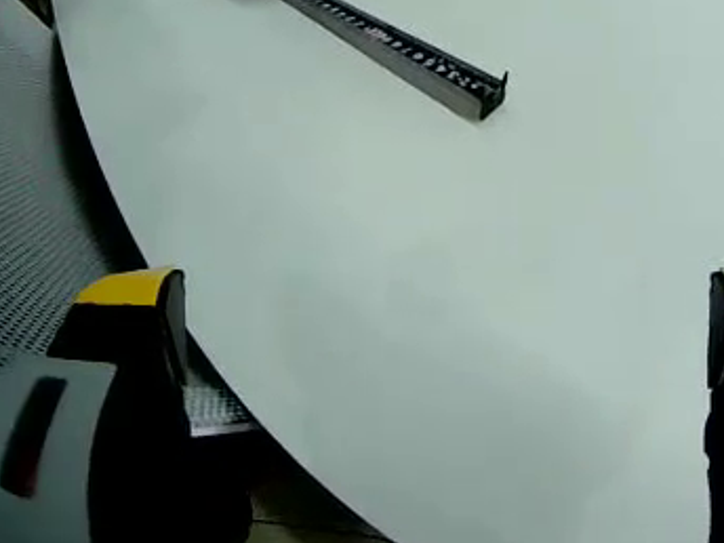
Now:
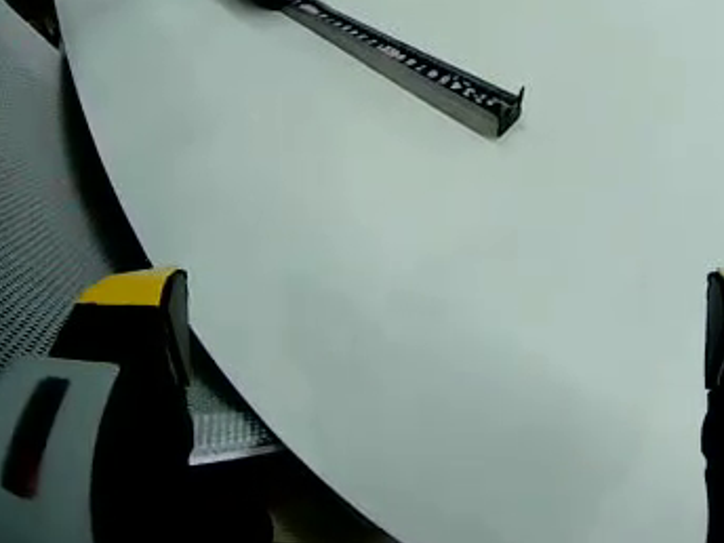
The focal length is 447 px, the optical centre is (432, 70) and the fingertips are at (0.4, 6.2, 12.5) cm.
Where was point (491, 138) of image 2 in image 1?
[474, 122]
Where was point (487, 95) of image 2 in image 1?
[471, 79]
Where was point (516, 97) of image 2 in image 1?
[500, 81]
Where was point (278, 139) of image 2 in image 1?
[265, 120]
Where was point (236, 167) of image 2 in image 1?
[224, 149]
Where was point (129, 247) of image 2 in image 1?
[118, 230]
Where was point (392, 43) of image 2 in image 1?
[379, 25]
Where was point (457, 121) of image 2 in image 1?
[442, 104]
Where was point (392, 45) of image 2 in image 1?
[379, 27]
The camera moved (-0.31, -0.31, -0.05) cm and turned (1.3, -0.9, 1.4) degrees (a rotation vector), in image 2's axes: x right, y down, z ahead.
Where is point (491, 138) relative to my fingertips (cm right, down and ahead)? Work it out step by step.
In image 1: (474, 122)
Lens distortion: small
Without the rotation = (474, 122) rotated by (-1.3, 0.9, -1.4) degrees = (483, 131)
Shift in x = 483 - 491 = -8 px, too small to triangulate
Estimated depth: about 27.4 cm
Right of the camera = (x - centre x) * depth / focal length = (491 - 432) * 27.4 / 447 = 3.6 cm
Down from the camera = (y - centre y) * depth / focal length = (138 - 70) * 27.4 / 447 = 4.2 cm
From the fingertips = (right, down, depth) - fingertips = (3.6, 4.2, 27.4) - (0.4, 6.2, 12.5) = (3.2, -2.0, 14.9) cm
Between the fingers? no
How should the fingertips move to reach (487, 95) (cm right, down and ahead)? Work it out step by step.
In image 1: (471, 79)
Lens distortion: small
Without the rotation = (471, 79) rotated by (-1.3, 0.9, -1.4) degrees = (478, 88)
Shift in x = 478 - 487 = -9 px, too small to triangulate
Estimated depth: about 28.1 cm
Right of the camera = (x - centre x) * depth / focal length = (487 - 432) * 28.1 / 447 = 3.5 cm
Down from the camera = (y - centre y) * depth / focal length = (95 - 70) * 28.1 / 447 = 1.6 cm
From the fingertips = (right, down, depth) - fingertips = (3.5, 1.6, 28.1) - (0.4, 6.2, 12.5) = (3.1, -4.6, 15.6) cm
Between the fingers? no
